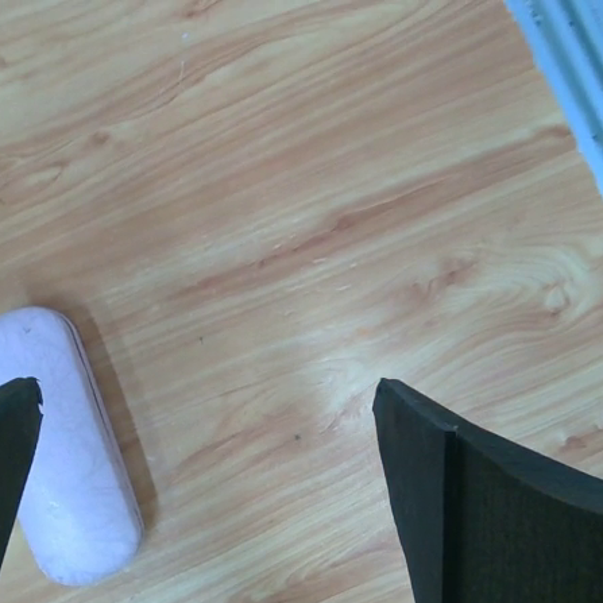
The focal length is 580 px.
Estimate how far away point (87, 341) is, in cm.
35.7
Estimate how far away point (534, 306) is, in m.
0.341
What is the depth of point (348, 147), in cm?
35.3
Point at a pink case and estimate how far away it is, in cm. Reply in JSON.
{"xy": [80, 518], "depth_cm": 31.3}
